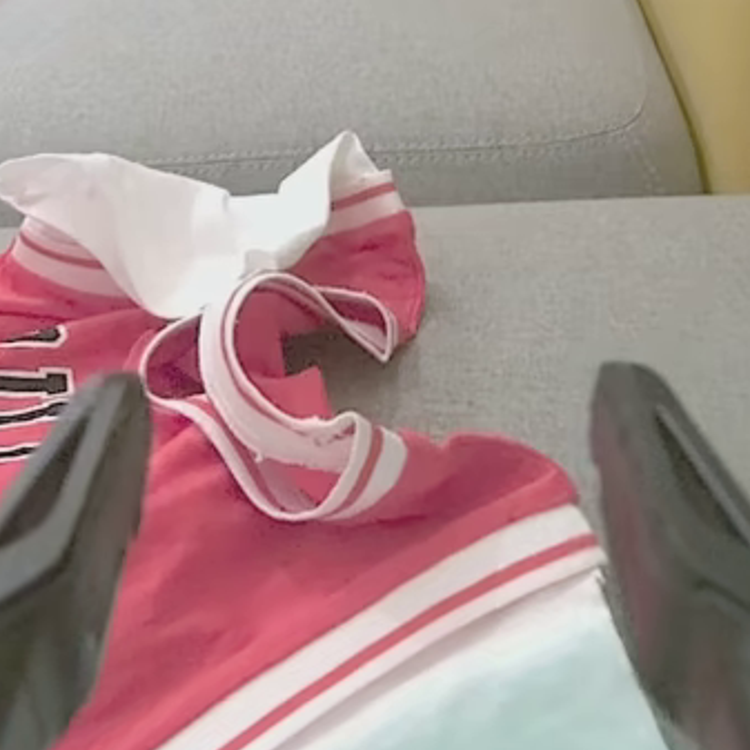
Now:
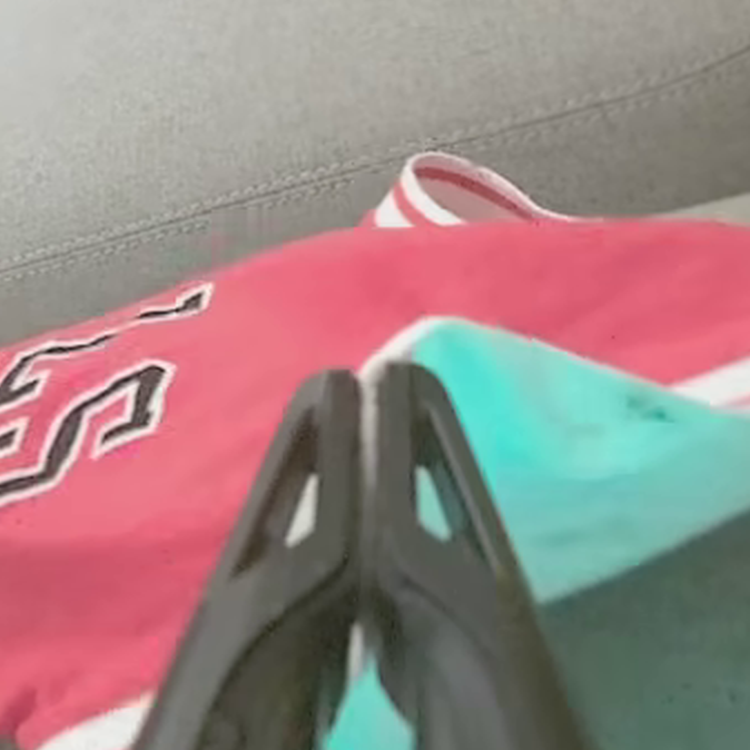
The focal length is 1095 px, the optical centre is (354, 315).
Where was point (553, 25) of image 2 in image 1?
[478, 90]
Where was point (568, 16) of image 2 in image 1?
[489, 87]
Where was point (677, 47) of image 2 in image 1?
[557, 121]
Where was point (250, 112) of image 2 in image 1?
[254, 101]
